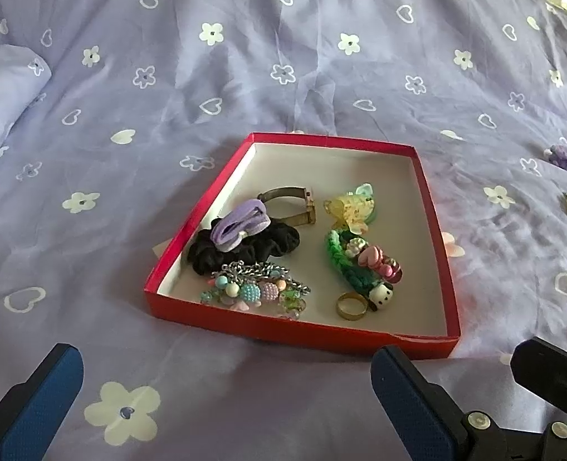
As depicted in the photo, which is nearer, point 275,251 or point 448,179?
point 275,251

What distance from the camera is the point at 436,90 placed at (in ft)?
1.864

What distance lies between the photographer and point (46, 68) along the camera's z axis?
51.0 centimetres

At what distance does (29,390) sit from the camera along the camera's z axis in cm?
6.3

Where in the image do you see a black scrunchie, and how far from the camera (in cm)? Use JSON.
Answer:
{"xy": [243, 248], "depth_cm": 26.5}

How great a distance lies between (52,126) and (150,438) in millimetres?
544

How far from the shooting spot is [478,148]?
0.449 meters

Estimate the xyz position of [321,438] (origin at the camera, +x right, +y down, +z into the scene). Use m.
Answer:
(0.022, 0.100, 0.145)

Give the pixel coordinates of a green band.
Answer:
(347,265)

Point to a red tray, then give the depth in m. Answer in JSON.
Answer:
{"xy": [392, 217], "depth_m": 0.332}

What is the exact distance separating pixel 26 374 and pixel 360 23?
2.254ft

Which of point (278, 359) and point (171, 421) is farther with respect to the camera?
point (278, 359)

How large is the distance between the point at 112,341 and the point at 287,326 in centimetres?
11.6

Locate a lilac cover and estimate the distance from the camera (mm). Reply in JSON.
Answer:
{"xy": [187, 49], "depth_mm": 511}

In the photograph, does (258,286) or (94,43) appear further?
(94,43)

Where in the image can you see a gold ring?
(350, 307)

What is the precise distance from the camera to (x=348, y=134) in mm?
472

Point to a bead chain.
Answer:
(255, 286)

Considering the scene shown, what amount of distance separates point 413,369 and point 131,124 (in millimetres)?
509

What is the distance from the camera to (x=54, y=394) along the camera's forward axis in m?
0.071

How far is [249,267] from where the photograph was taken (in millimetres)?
256

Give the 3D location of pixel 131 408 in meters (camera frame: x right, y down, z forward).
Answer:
(-0.082, 0.100, 0.160)

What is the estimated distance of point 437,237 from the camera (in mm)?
274
